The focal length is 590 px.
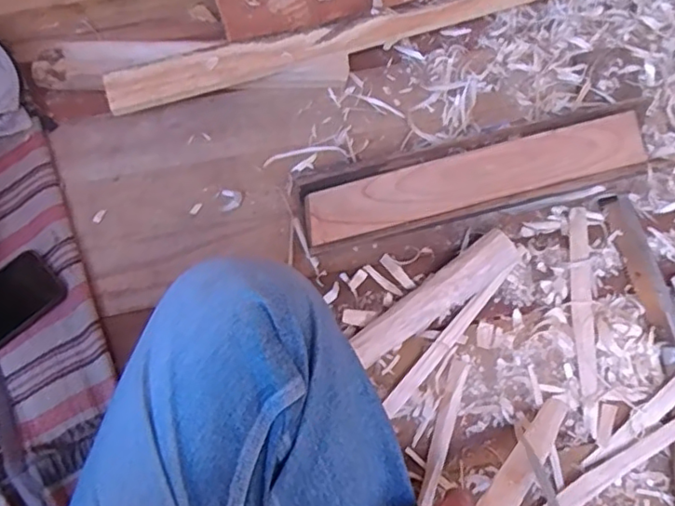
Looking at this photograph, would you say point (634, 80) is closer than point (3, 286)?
No

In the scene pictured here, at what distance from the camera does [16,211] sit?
68.7 cm

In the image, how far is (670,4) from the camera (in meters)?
0.807

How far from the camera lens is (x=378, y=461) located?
1.581 ft

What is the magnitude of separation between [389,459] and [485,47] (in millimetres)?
551

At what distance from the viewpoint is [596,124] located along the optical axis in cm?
67.2

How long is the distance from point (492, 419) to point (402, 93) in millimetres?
408

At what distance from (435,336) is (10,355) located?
0.456 meters

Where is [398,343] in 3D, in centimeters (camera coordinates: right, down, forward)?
(6.4, 9.6, 62.6)

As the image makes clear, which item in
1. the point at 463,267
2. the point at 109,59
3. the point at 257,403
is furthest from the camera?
the point at 109,59

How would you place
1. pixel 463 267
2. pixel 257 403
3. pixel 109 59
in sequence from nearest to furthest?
pixel 257 403
pixel 463 267
pixel 109 59

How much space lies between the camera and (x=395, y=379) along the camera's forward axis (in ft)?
2.076

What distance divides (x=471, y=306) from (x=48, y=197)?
1.647 feet

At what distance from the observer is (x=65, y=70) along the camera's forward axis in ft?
2.407

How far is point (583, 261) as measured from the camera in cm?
66.7

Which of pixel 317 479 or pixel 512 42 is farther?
pixel 512 42

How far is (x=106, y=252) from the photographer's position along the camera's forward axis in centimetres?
68.6

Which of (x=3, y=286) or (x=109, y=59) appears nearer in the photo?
(x=3, y=286)

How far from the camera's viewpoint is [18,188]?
0.697 m

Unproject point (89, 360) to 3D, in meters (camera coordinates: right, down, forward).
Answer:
(-0.263, 0.114, 0.631)

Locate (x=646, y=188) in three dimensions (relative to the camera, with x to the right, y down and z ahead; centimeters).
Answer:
(37.1, -7.8, 71.2)

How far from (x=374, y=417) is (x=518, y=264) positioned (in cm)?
28.6

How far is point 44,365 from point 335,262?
33.0 centimetres
